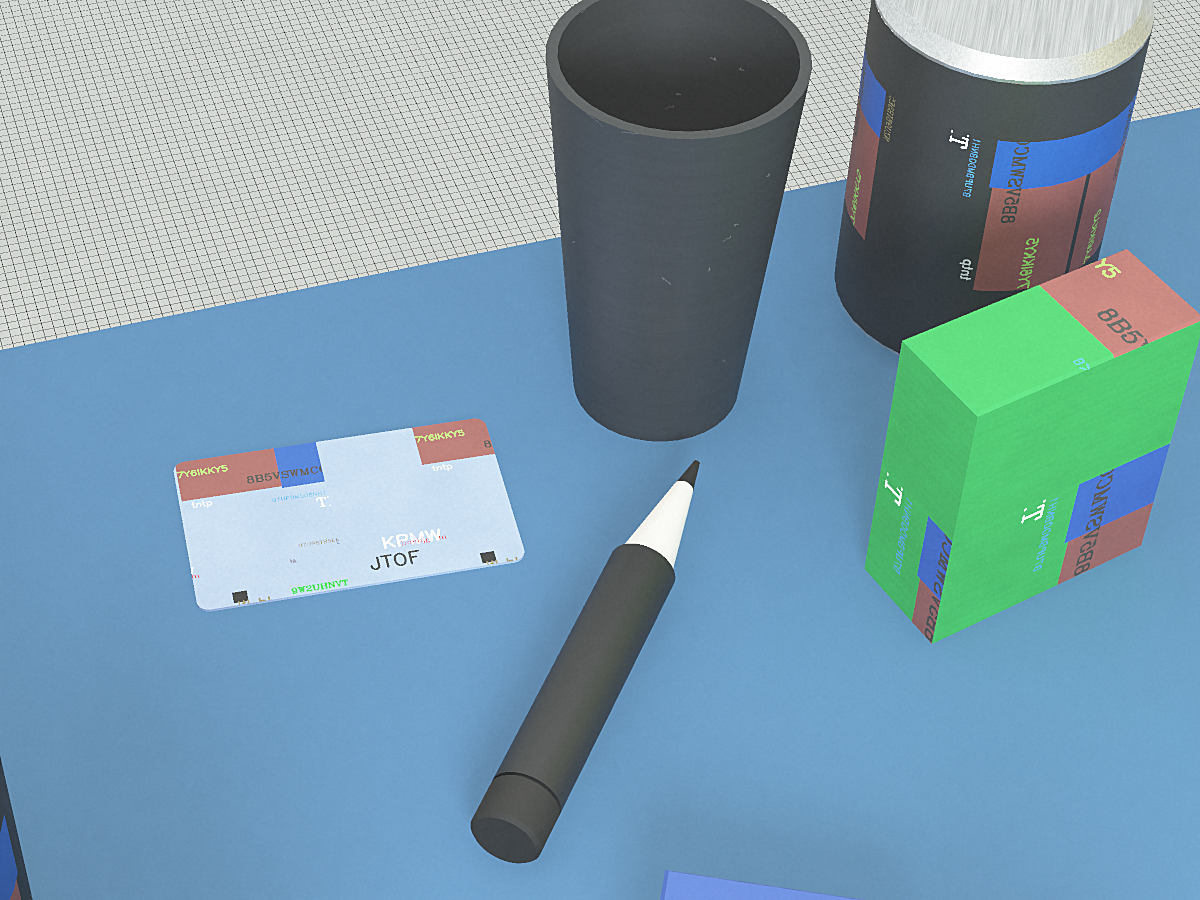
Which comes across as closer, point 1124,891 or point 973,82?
point 1124,891

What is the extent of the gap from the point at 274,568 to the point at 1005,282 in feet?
0.70

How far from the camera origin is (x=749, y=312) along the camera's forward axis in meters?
0.66

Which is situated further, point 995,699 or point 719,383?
point 719,383

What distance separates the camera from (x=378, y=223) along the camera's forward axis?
6.418 feet

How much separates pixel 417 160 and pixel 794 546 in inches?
55.13

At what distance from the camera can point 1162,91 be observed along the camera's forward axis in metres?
2.11

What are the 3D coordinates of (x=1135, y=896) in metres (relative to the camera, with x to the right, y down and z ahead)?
(0.126, 0.105, 0.578)

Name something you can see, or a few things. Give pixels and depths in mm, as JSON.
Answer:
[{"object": "cup", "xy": [669, 197], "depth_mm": 607}, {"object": "can", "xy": [982, 152], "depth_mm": 642}]

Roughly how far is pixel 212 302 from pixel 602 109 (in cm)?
126.8

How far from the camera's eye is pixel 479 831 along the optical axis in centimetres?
57.4

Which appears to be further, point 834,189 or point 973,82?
point 834,189

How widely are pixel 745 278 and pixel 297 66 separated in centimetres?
151.3

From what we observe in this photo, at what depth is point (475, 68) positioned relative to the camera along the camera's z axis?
2.10 metres

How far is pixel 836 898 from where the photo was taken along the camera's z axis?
0.55 metres

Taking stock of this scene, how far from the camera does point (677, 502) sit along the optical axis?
645 mm

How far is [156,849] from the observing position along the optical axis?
578 mm

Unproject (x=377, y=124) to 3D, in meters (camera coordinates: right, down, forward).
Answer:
(-0.185, -0.270, 2.045)
